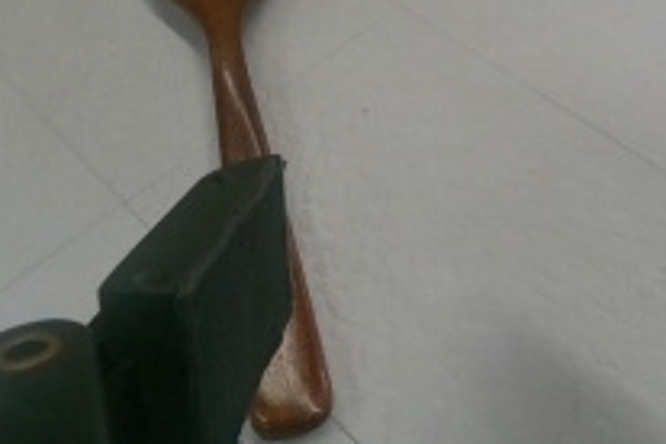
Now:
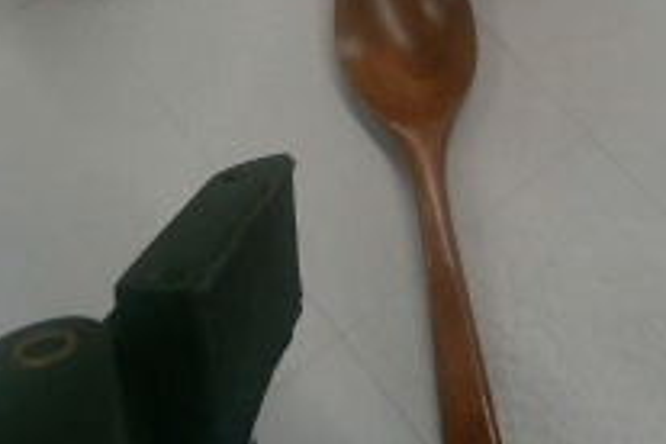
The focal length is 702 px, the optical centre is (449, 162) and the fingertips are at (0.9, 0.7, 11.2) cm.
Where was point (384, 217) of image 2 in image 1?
[183, 93]
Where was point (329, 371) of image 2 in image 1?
[105, 237]
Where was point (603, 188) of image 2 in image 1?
[419, 46]
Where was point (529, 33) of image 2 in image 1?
out of view
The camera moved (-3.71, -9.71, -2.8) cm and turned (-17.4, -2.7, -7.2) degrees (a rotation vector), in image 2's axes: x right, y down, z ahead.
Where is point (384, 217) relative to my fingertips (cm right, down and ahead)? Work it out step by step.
In image 1: (183, 93)
Lens distortion: small
With the camera's turn undone = (183, 93) rotated by (17.4, 2.7, 7.2) degrees = (224, -167)
Parallax in y = -167 − 217 = -384 px
Pixels from centre = -167 − 162 = -329 px
Depth = (focal length × move down − pixels from centre × move ahead) ÷ parallax = (702 × (-9.71) − (-329) × (-2.8)) ÷ (-384) = (-6816.42 − 921.2) ÷ (-384) = -7737.62 ÷ (-384) = 20.2 cm
Right of the camera = (x − centre x) × depth ÷ focal length = (384 − 449) × 20.2 ÷ 702 = -1.9 cm
Down from the camera = (y − centre y) × depth ÷ focal length = (217 − 162) × 20.2 ÷ 702 = 1.6 cm
From the fingertips = (right, down, depth) − fingertips = (-1.9, 1.6, 20.2) − (0.9, 0.7, 11.2) = (-2.8, 0.9, 9.0) cm
Between the fingers? no
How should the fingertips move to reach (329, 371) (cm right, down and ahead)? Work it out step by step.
In image 1: (105, 237)
Lens distortion: small
With the camera's turn undone = (105, 237) rotated by (17.4, 2.7, 7.2) degrees = (145, -19)
Parallax in y = -19 − 371 = -390 px
Pixels from centre = -19 − 162 = -181 px
Depth = (focal length × move down − pixels from centre × move ahead) ÷ parallax = (702 × (-9.71) − (-181) × (-2.8)) ÷ (-390) = (-6816.42 − 506.8) ÷ (-390) = -7323.22 ÷ (-390) = 18.8 cm
Right of the camera = (x − centre x) × depth ÷ focal length = (329 − 449) × 18.8 ÷ 702 = -3.2 cm
Down from the camera = (y − centre y) × depth ÷ focal length = (371 − 162) × 18.8 ÷ 702 = 5.6 cm
From the fingertips = (right, down, depth) − fingertips = (-3.2, 5.6, 18.8) − (0.9, 0.7, 11.2) = (-4.1, 4.9, 7.6) cm
Between the fingers? no
